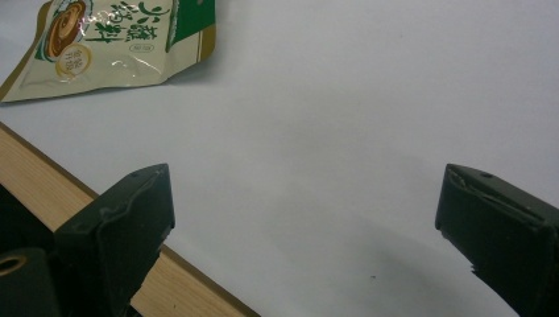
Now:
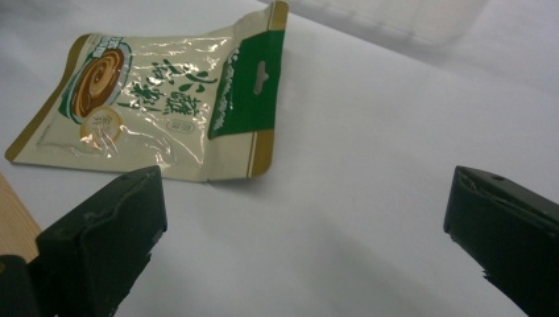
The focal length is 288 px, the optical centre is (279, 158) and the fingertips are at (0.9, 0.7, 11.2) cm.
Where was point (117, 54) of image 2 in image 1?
[80, 4]
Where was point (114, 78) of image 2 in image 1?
[78, 21]
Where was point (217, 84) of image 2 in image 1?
[169, 13]
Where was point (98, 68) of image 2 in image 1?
[64, 16]
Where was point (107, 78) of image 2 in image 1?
[72, 22]
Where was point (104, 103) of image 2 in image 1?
[73, 41]
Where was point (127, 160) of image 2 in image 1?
[99, 80]
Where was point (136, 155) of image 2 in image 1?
[106, 75]
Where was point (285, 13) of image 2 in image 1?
out of view
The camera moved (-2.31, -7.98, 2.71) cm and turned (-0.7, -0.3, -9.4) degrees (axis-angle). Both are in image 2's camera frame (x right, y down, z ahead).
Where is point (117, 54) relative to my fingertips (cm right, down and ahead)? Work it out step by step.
Same point in image 1: (80, 4)
Lens distortion: small
Corrected for the turn = (80, 4) rotated by (0.7, 0.3, 9.4) degrees = (109, -31)
Parallax in y = -31 − 54 = -85 px
Pixels from centre = -31 − 158 = -189 px
Depth = (focal length × move down − pixels from centre × move ahead) / parallax = (288 × (-7.98) − (-189) × 2.71) / (-85) = (-2298.24 − (-512.19)) / (-85) = -1786.05 / (-85) = 21.0 cm
Right of the camera = (x − centre x) × depth / focal length = (117 − 279) × 21.0 / 288 = -11.8 cm
Down from the camera = (y − centre y) × depth / focal length = (54 − 158) × 21.0 / 288 = -7.6 cm
From the fingertips = (right, down, depth) − fingertips = (-11.8, -7.6, 21.0) − (0.9, 0.7, 11.2) = (-12.7, -8.3, 9.8) cm
Between the fingers? no
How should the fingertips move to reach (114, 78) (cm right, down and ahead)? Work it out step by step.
Same point in image 1: (78, 21)
Lens distortion: small
Corrected for the turn = (78, 21) rotated by (0.7, 0.3, 9.4) degrees = (104, -14)
Parallax in y = -14 − 78 = -92 px
Pixels from centre = -14 − 158 = -172 px
Depth = (focal length × move down − pixels from centre × move ahead) / parallax = (288 × (-7.98) − (-172) × 2.71) / (-92) = (-2298.24 − (-466.12)) / (-92) = -1832.12 / (-92) = 19.9 cm
Right of the camera = (x − centre x) × depth / focal length = (114 − 279) × 19.9 / 288 = -11.4 cm
Down from the camera = (y − centre y) × depth / focal length = (78 − 158) × 19.9 / 288 = -5.5 cm
From the fingertips = (right, down, depth) − fingertips = (-11.4, -5.5, 19.9) − (0.9, 0.7, 11.2) = (-12.3, -6.2, 8.7) cm
Between the fingers? no
